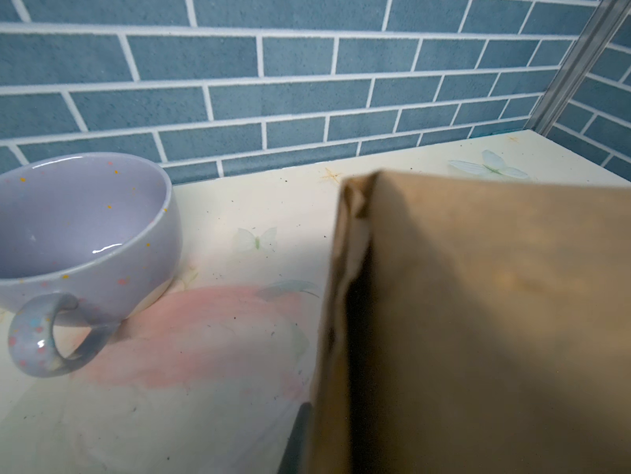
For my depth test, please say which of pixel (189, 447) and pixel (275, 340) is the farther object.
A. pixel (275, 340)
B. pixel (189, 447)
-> A. pixel (275, 340)
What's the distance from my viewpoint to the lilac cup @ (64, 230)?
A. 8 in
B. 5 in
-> A. 8 in
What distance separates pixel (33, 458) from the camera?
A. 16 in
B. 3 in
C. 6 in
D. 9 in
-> C. 6 in
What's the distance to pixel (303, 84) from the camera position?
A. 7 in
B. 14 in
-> B. 14 in
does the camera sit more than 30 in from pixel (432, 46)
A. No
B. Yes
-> A. No
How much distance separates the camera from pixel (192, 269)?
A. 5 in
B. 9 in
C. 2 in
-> B. 9 in
